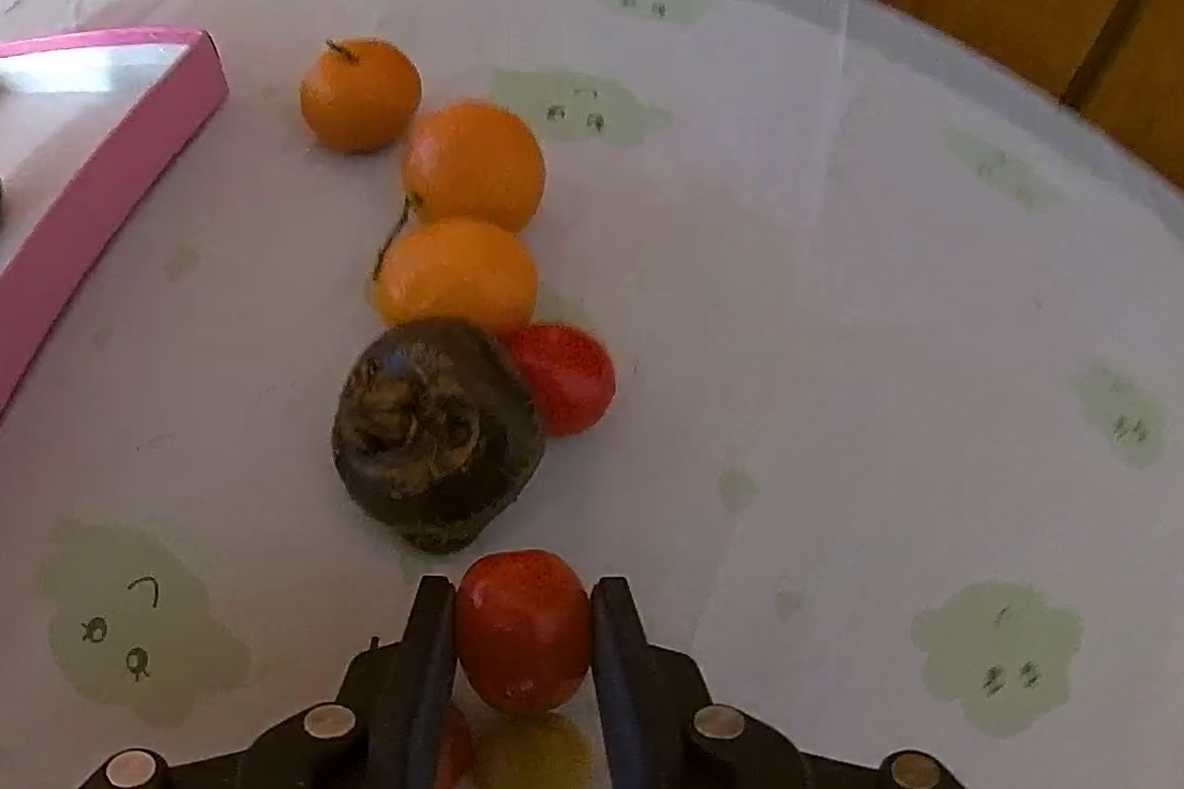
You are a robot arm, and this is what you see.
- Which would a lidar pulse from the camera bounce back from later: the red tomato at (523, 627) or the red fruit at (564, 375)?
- the red fruit
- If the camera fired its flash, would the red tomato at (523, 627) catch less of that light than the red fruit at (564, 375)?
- no
